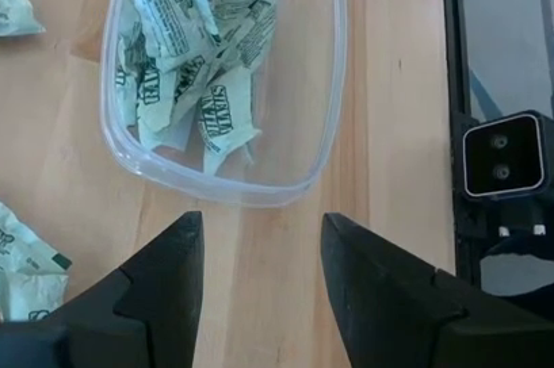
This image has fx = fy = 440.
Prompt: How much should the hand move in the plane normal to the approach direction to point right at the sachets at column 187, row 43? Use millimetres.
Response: 24 mm left and 39 mm up

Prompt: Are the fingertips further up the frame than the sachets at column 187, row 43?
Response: no

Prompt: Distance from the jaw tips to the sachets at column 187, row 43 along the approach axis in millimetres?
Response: roughly 73 mm

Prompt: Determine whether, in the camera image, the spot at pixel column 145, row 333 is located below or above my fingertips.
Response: below

